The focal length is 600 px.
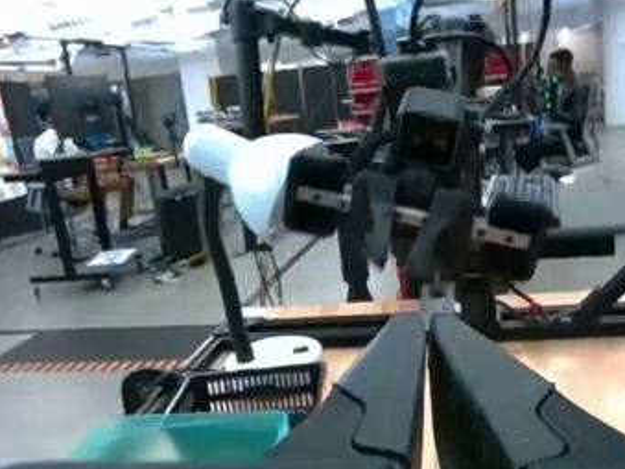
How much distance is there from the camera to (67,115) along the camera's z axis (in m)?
4.173

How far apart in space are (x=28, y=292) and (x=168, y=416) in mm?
4397

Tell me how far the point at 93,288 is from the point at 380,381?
464.6cm

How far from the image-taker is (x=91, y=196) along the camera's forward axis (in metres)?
4.655

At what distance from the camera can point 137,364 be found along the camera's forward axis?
305.8cm

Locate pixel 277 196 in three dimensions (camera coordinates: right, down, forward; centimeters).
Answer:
(-3.4, -3.9, 62.9)

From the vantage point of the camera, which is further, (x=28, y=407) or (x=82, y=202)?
(x=82, y=202)

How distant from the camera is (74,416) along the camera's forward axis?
2614 mm

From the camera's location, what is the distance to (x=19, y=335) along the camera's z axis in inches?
145.34

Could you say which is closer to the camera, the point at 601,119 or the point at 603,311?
the point at 603,311

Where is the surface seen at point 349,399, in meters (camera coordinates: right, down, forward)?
(0.005, 0.020, 0.072)

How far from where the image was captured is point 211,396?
2.233 feet

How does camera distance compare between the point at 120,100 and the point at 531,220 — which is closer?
the point at 531,220

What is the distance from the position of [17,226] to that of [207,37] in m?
2.632

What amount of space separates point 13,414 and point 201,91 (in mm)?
3502

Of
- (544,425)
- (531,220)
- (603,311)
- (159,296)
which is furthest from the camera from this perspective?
(159,296)

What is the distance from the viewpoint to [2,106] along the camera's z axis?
19.500 ft

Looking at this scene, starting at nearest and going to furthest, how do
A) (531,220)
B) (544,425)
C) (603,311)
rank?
(544,425) → (531,220) → (603,311)

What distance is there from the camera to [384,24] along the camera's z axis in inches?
44.12

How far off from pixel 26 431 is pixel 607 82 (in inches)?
192.96

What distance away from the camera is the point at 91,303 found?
410.7 cm

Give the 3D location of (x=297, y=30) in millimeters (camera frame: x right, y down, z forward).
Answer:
(-27, -428, 1264)

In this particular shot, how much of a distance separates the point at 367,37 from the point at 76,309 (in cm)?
327.0
